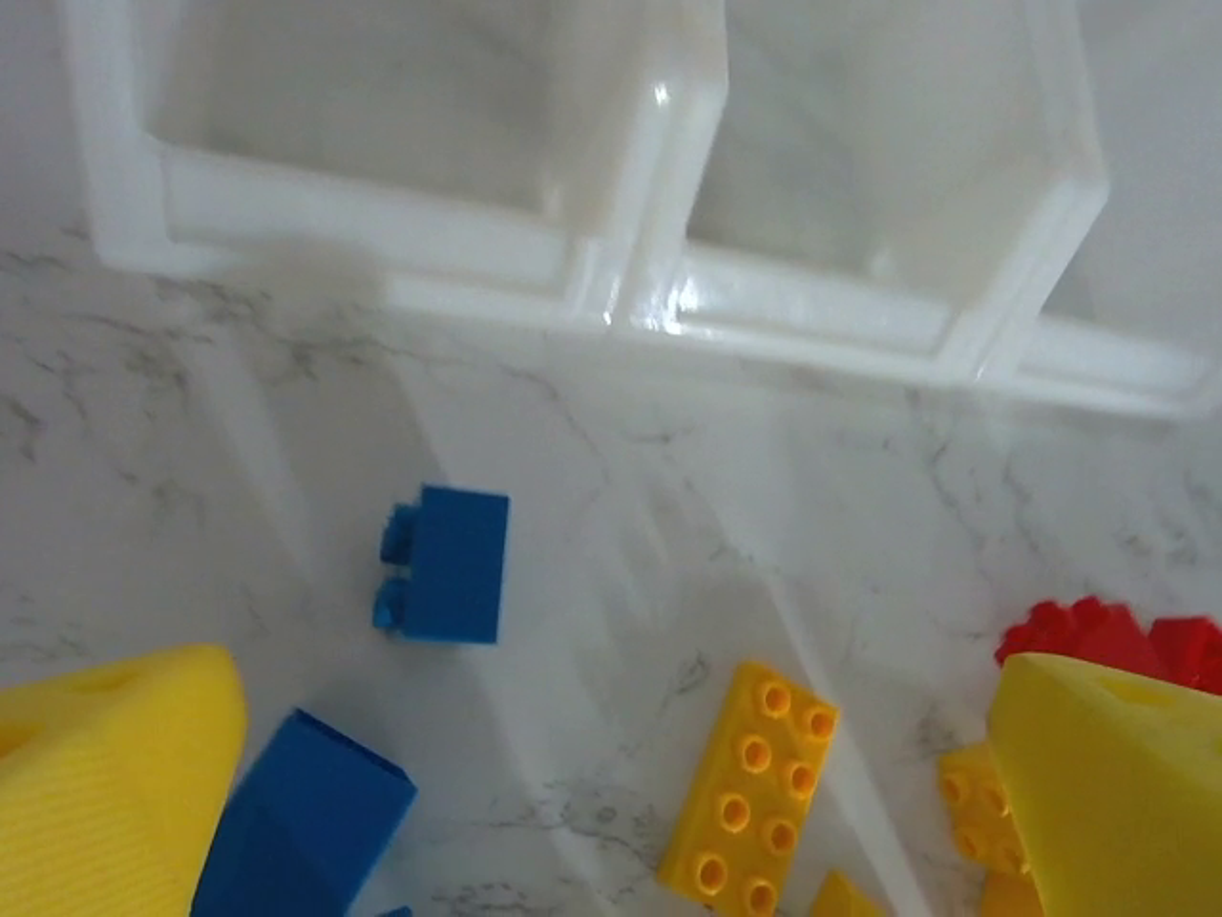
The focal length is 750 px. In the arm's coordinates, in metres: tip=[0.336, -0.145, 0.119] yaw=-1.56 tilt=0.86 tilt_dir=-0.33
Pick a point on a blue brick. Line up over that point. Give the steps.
Blue brick: at (308, 812)
Going straight down, the gripper lands at: (462, 676)
Error right in the image ~ -0.035 m
Error up in the image ~ -0.026 m
Image right, in the arm's axes = (cos(yaw), sin(yaw)) = (cos(-1.56), sin(-1.56)) = (0.011, -1.000)
Image up, in the arm's axes = (-sin(yaw), cos(yaw)) = (1.000, 0.011)
Move = error right * image right + error up * image up = -0.035 * (0.011, -1.000) + (-0.026) * (1.000, 0.011) = (-0.026, 0.035) m
Target = tip + move = (0.336, -0.145) + (-0.026, 0.035) = (0.310, -0.110) m
Length of the move = sqrt((-0.026)**2 + 0.035**2) = 0.044 m
Lined up before the move (within 0.02 m)? 0.044 >= 0.02, so no
